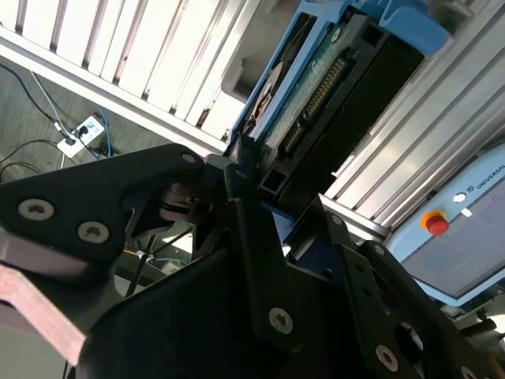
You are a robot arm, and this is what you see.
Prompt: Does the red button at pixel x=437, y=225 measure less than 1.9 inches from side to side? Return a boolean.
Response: True

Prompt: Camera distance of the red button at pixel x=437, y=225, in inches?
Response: 18.0

